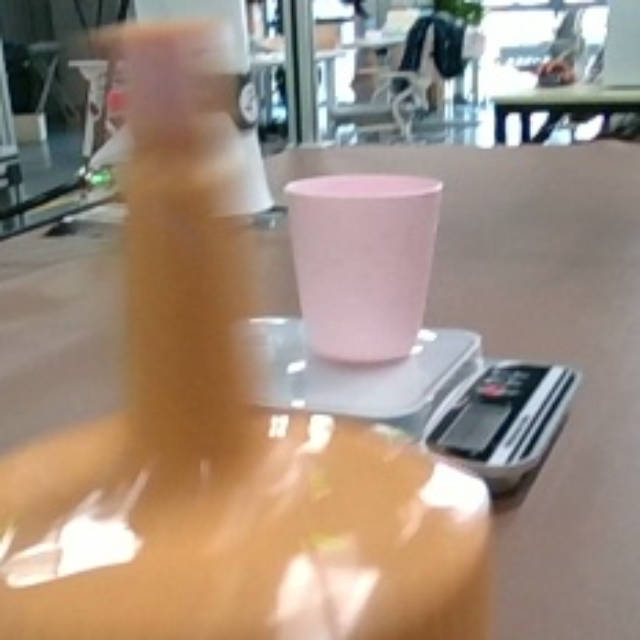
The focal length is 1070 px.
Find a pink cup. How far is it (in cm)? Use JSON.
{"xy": [358, 229], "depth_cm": 49.2}
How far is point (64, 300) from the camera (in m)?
0.85
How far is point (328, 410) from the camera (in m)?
0.49
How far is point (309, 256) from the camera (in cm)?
51.2
